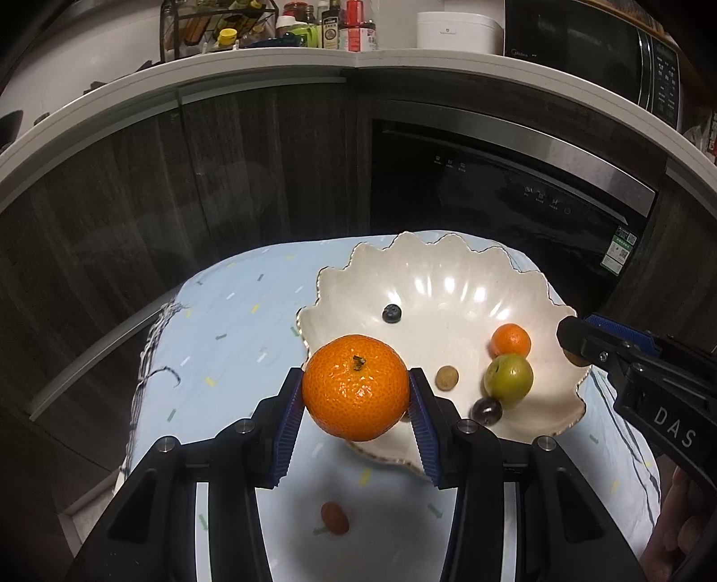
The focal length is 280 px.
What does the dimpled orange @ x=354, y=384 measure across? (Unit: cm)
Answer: 4.2 centimetres, roughly.
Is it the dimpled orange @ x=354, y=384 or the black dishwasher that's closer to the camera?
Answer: The closer one is the dimpled orange.
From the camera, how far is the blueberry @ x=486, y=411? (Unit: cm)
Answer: Close to 20.6 centimetres.
